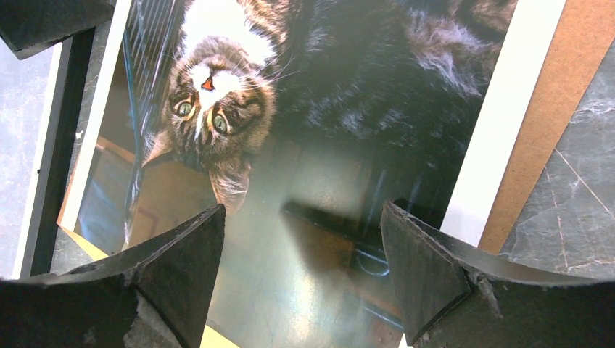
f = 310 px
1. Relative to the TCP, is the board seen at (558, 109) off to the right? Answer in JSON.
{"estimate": true}
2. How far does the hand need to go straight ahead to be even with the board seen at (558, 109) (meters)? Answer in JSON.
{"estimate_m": 0.020}
